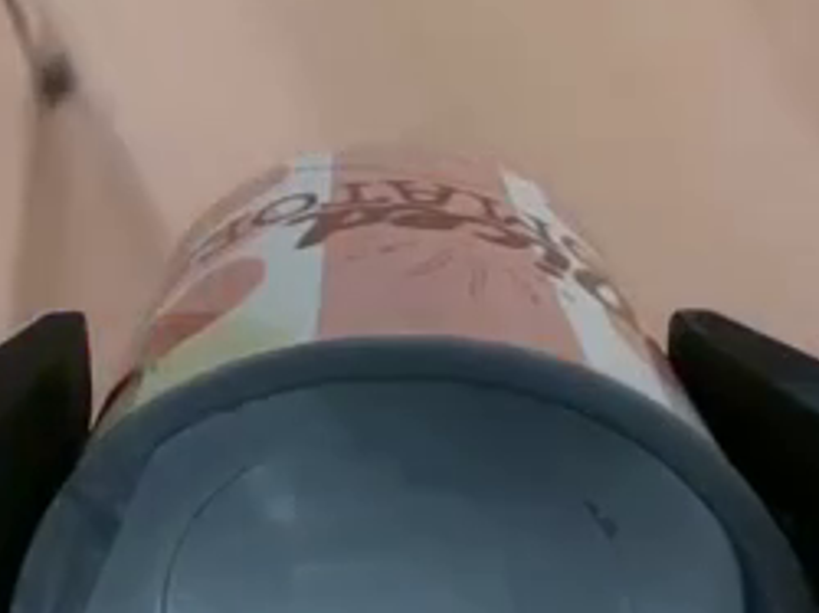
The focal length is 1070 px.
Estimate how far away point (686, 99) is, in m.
0.20
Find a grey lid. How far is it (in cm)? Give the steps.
Pixel: (394, 545)
Opposite edges: (34, 545), (781, 545)
Span in pixels = 781 - 34 = 747 px
Real span ≈ 5.3 cm
Depth = focal length * real span / span in pixels = 1070 * 5.3 / 747 = 7.6 cm
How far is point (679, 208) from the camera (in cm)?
19.4
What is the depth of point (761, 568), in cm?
7.5
